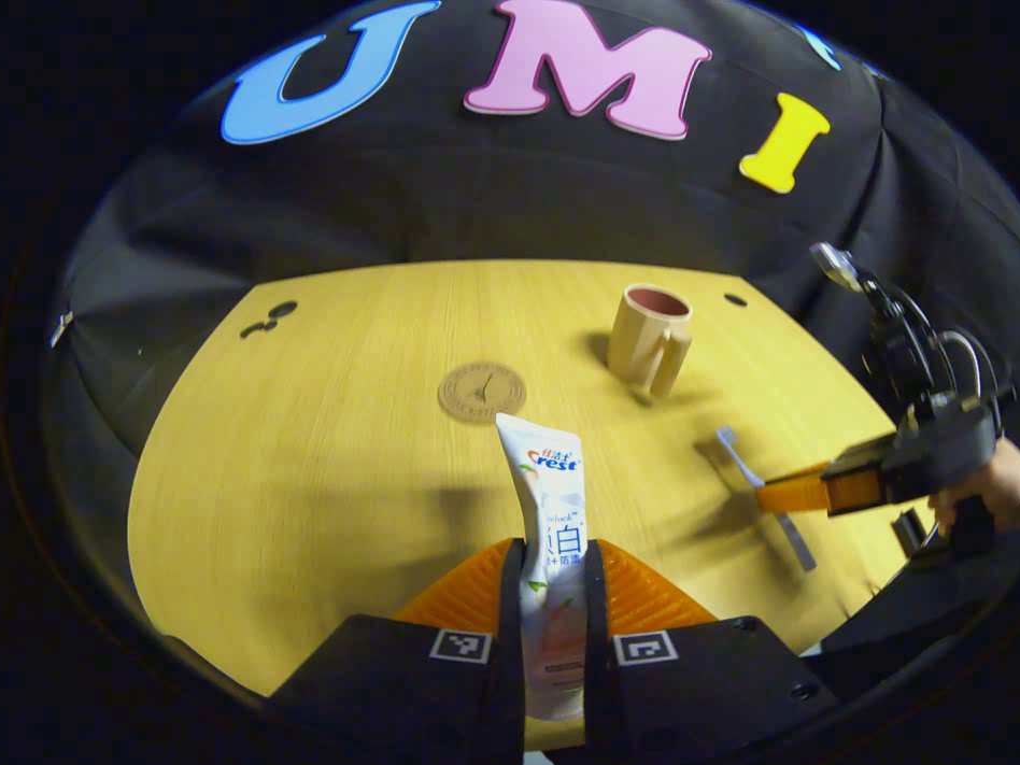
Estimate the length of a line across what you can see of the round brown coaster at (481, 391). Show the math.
Real size ~ 9.1 cm
Opposite edges: (438, 393), (526, 393)
Size in pixels = 526 - 438 = 88 px
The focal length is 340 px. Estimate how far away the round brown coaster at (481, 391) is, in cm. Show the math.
Distance = focal length * real size / size in pixels = 340 * 9.1 / 88 = 35.2 cm
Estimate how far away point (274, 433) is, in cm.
25.3
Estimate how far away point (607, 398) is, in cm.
36.9
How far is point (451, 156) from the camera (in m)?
0.370
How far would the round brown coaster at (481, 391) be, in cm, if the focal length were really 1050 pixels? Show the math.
Distance = focal length * real size / size in pixels = 1050 * 9.1 / 88 = 108.6 cm
